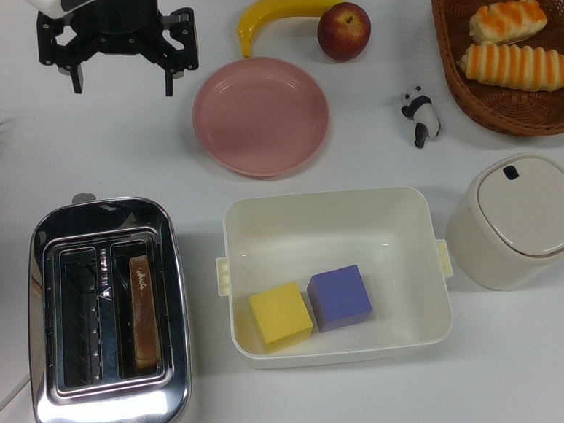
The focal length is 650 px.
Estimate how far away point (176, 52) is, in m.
0.650
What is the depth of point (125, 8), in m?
0.544
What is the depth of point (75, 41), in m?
0.627
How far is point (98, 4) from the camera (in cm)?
53.8
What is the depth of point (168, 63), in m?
0.637
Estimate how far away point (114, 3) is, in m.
0.538
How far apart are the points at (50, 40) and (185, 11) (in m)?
0.128
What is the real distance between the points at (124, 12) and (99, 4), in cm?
2.1
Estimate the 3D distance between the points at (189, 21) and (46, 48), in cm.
13.7
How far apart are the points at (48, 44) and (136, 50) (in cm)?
8.2
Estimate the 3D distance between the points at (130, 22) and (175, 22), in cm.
5.5
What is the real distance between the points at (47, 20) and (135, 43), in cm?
7.9
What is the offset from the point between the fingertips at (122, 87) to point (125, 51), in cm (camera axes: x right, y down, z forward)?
1.6, -2.6, -6.1
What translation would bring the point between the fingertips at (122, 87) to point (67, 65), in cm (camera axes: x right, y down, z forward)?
-4.3, -1.4, -5.2
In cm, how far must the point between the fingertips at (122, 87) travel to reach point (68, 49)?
7.0
